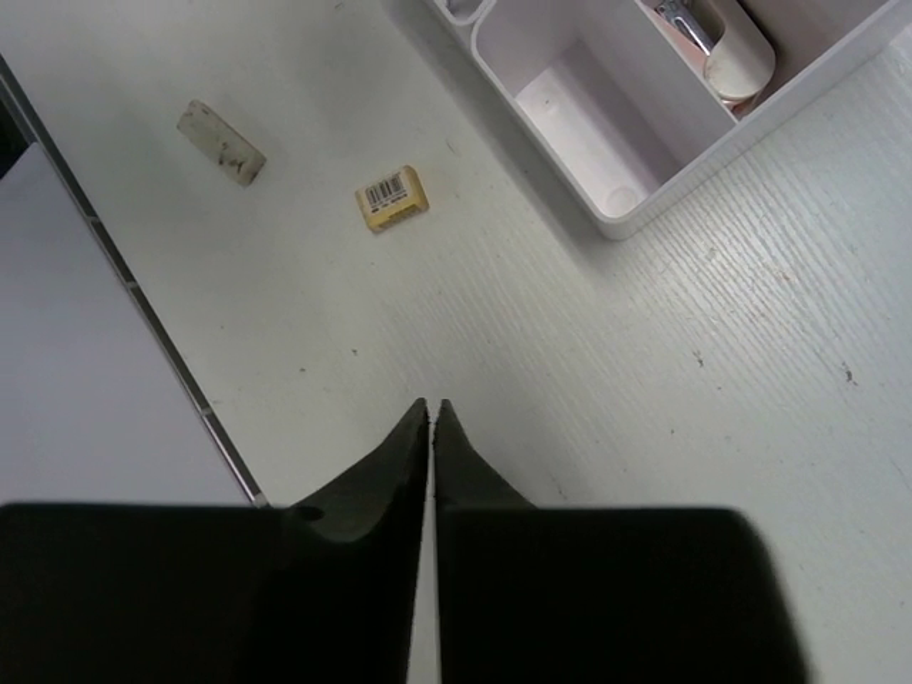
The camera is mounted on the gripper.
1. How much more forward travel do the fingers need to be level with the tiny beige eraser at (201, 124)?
21.8 centimetres
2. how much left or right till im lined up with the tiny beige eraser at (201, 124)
left by 14.1 centimetres
